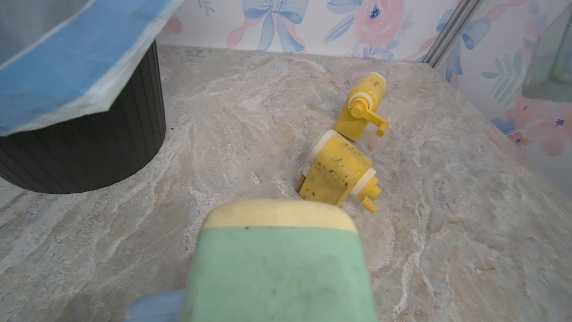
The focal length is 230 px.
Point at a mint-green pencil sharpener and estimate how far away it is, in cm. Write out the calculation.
Position in the image: (280, 299)
Opposite edges: (186, 294), (372, 294)
Span in pixels = 372 - 186 = 186 px
True span ~ 5.2 cm
Distance from the camera = focal length * true span / span in pixels = 230 * 5.2 / 186 = 6.4 cm
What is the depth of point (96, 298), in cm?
20.2
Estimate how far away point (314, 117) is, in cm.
41.4
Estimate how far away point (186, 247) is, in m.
0.24
